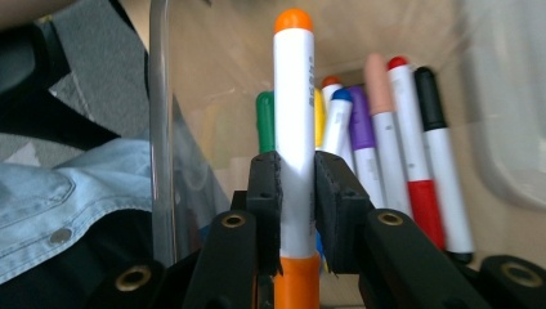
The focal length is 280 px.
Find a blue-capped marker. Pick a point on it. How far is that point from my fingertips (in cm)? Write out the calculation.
Where the fingertips would meet: pixel (294, 170), depth ≈ 11.2 cm
Blue-capped marker: pixel (340, 110), depth ≈ 19.6 cm
Forward = object depth - fingertip depth = 19.6 - 11.2 = 8.4 cm
Right of the fingertips ≈ 3.9 cm
Down from the fingertips ≈ -3.8 cm
Straight-line distance = √(forward² + right² + down²) = √(8.4² + 3.9² + (-3.8)²) = 10.0 cm
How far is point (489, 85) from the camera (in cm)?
19.1
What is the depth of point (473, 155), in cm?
19.7
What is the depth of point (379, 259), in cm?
6.3
